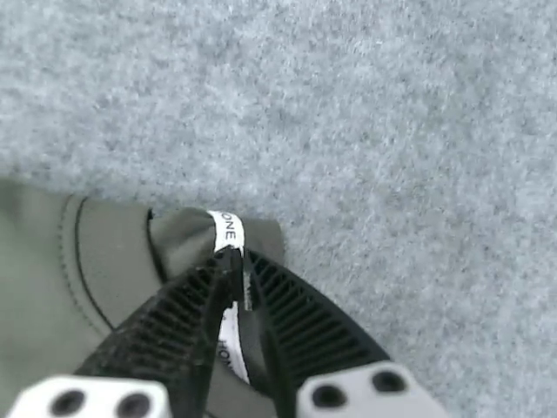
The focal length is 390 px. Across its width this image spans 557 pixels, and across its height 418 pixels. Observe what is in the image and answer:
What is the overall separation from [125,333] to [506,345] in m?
0.158

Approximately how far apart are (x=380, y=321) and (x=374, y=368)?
84 millimetres

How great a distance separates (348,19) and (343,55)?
0.013m

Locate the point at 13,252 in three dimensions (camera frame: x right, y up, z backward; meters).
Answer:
(-0.080, -0.015, -0.123)

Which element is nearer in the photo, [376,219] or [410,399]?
[410,399]

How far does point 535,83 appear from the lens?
0.160 metres

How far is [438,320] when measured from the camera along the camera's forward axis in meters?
0.163

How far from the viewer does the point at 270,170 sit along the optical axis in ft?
0.482

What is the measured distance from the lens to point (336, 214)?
153mm

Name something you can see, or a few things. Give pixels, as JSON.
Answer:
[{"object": "white label", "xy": [225, 228]}]

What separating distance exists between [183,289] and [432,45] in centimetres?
12.8

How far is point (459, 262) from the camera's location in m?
0.162

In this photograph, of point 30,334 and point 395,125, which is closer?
point 30,334

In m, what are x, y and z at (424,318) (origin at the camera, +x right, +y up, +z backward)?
(0.061, -0.047, -0.162)

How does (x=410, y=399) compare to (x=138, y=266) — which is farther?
(x=138, y=266)

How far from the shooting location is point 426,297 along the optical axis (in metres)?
0.161

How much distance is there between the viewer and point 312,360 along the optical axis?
0.286ft

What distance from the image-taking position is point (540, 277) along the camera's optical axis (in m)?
0.169
